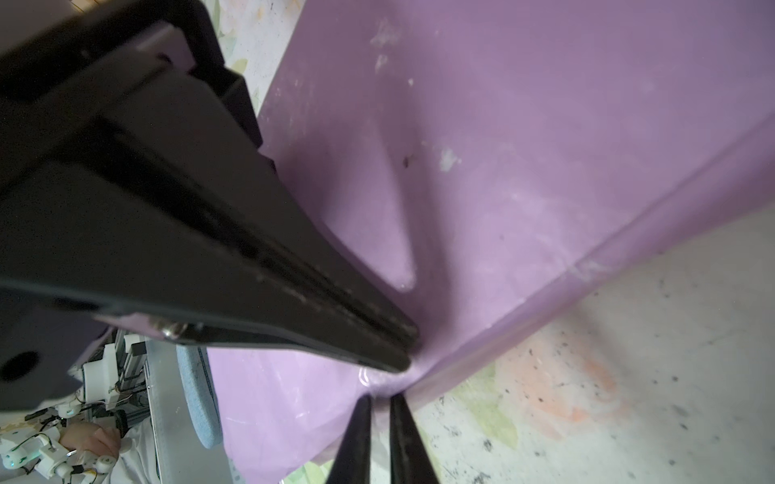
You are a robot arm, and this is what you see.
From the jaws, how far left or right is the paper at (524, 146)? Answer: Best guess: 0.032 m right.
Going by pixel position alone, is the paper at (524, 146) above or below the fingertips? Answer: In the picture, the paper at (524, 146) is above the fingertips.
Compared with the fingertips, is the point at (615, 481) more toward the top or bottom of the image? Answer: The point at (615, 481) is closer to the bottom edge than the fingertips.
